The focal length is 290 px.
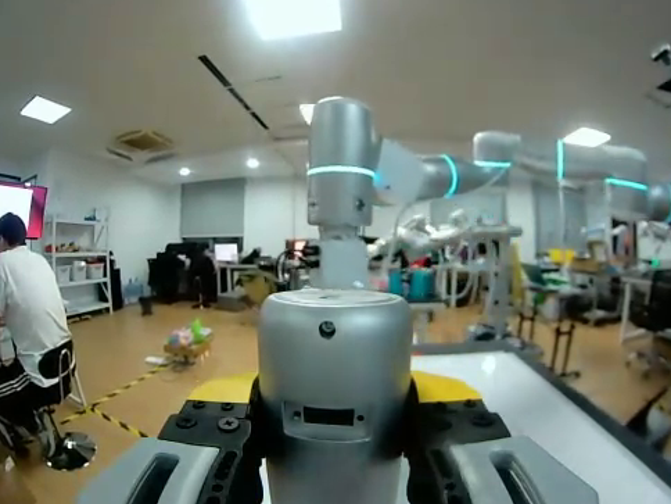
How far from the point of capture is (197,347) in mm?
2344

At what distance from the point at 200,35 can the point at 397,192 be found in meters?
2.174

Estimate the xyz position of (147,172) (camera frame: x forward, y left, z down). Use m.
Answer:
(4.489, 3.478, -1.445)

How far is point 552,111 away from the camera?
7.936 feet

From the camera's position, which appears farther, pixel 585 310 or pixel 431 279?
pixel 585 310

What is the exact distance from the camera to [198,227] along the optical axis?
5394mm

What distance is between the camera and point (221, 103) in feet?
8.911

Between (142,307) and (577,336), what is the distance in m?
6.055

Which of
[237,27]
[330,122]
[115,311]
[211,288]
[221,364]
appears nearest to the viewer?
[330,122]

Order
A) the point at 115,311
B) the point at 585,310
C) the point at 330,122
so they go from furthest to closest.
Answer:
the point at 115,311, the point at 585,310, the point at 330,122

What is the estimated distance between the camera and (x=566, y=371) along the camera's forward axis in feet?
5.667

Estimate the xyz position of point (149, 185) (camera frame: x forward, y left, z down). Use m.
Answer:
(4.755, 3.610, -1.272)

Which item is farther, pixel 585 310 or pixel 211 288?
pixel 211 288

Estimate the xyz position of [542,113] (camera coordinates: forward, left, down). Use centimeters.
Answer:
(250.5, -240.7, -161.0)

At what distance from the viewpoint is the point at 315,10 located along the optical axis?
1421mm

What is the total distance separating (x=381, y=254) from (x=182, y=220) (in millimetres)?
4989

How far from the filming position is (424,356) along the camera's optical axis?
74.0 cm

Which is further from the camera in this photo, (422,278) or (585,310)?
(585,310)

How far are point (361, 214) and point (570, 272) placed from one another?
183.31 inches

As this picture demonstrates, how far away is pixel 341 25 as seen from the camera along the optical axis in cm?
164.5

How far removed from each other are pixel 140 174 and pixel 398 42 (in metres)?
4.956

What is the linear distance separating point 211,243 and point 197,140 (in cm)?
226.3

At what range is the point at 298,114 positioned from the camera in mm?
3202
